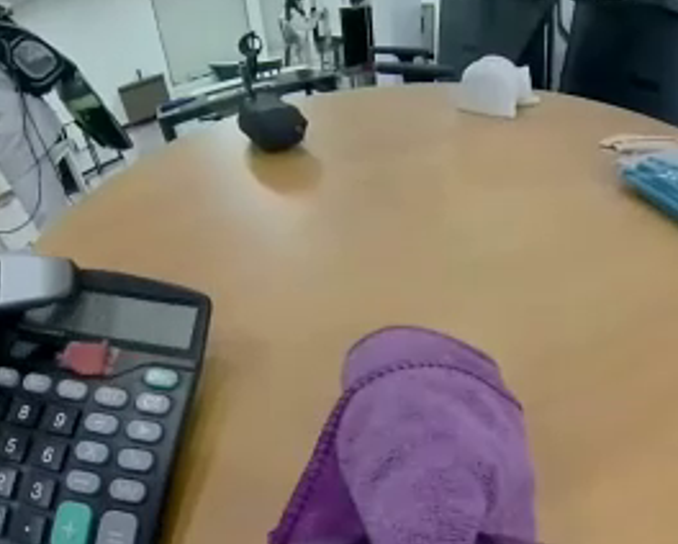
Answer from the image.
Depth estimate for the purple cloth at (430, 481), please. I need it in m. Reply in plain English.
It's 0.088m away.

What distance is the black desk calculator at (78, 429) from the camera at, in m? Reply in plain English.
The camera is 0.154m from the black desk calculator at (78, 429).

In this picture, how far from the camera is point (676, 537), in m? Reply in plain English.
0.093m from the camera.

